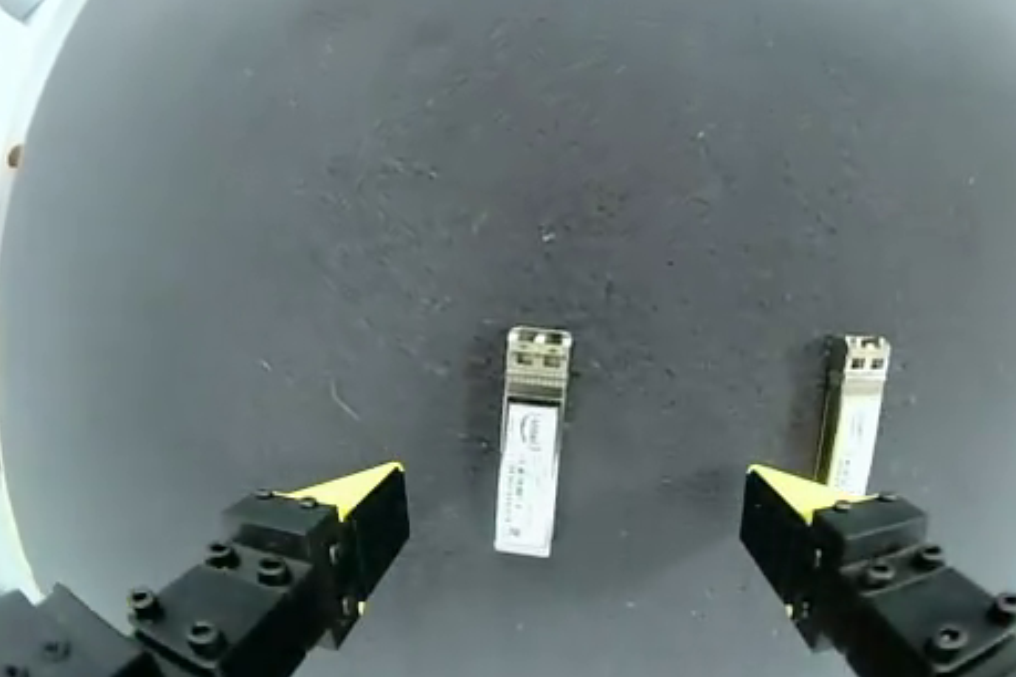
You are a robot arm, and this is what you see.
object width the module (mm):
14
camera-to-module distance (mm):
101
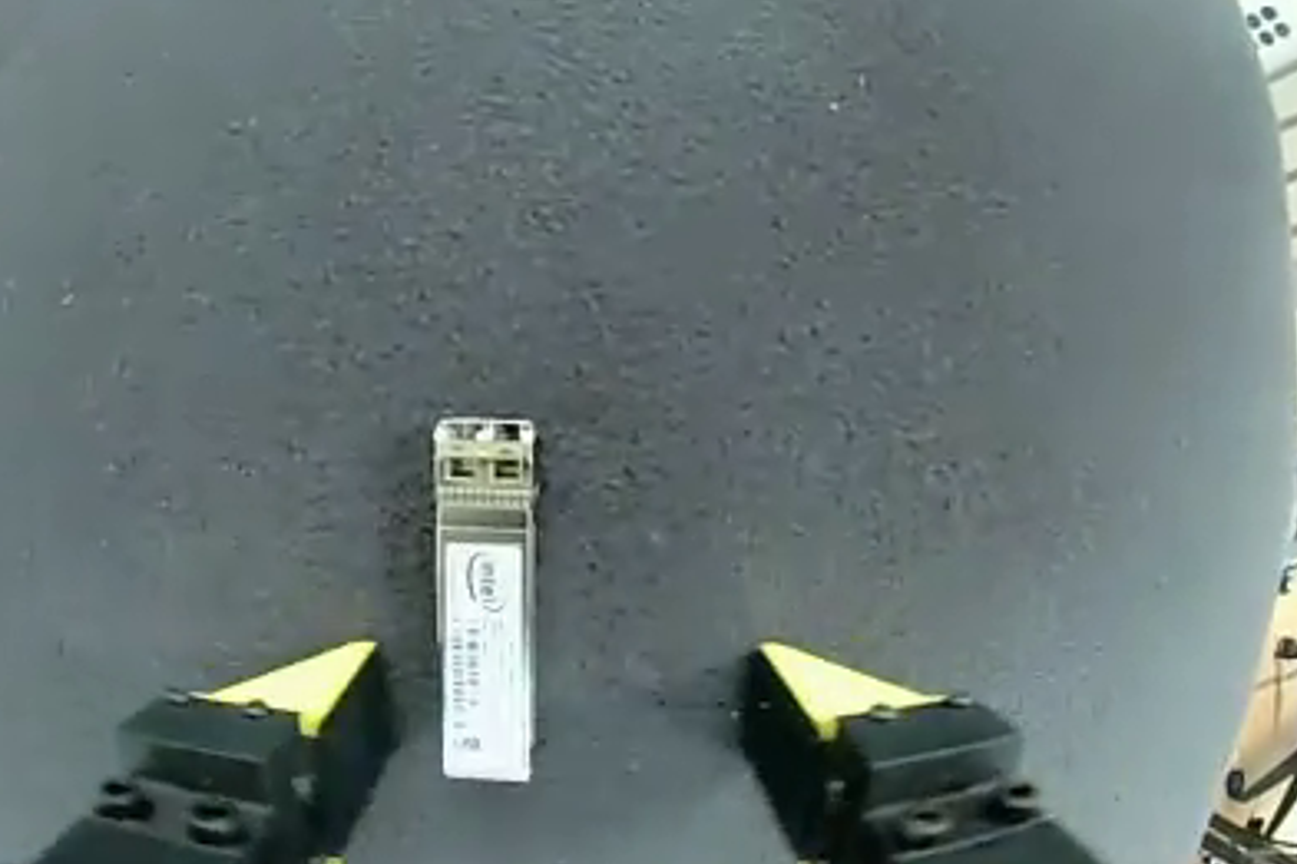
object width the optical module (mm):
14
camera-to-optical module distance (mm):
93
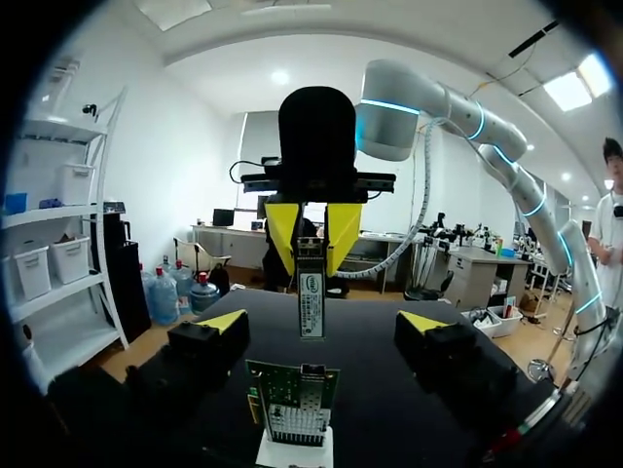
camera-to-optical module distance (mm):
99
